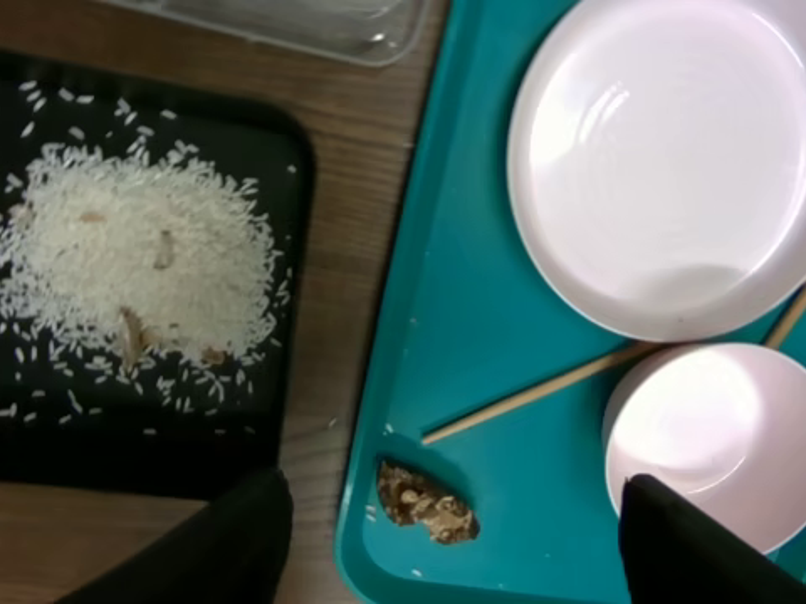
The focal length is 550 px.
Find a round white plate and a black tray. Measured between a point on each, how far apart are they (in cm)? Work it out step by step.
Round white plate: at (685, 131), depth ≈ 28.4 cm
Black tray: at (96, 453), depth ≈ 28.3 cm
Difference in the image plane ≈ 35.1 cm
Depth difference = 28.4 - 28.3 = 0.1 cm
Total distance = sqrt(difference in the image plane^2 + depth difference^2) = sqrt(35.1^2 + 0.1^2) = 35.1 cm
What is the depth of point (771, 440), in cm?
31.2
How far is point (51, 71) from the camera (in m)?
0.242
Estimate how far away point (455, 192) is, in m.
0.279
